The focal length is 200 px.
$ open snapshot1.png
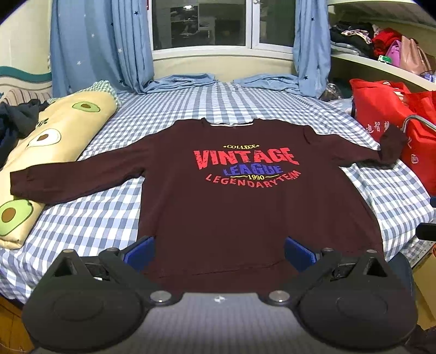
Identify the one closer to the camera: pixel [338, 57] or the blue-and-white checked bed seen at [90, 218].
the blue-and-white checked bed seen at [90, 218]

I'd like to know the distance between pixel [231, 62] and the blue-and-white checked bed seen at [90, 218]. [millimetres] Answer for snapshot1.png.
1510 millimeters

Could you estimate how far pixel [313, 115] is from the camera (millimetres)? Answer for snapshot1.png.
851 millimeters

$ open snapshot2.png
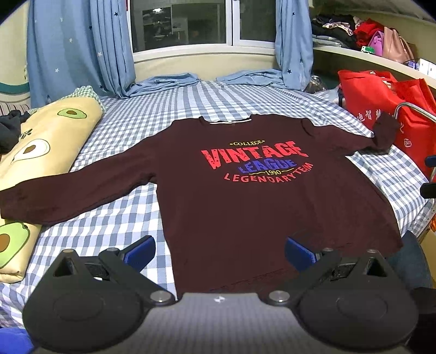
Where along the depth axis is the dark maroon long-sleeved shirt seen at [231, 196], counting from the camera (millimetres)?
377 millimeters

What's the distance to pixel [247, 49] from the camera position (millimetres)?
1325 millimeters

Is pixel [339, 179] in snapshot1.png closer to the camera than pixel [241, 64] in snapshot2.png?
yes

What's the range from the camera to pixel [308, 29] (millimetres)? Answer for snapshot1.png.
995 millimeters

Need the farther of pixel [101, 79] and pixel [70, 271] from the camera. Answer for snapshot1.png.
pixel [101, 79]

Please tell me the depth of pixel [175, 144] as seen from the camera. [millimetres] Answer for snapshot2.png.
514 millimeters

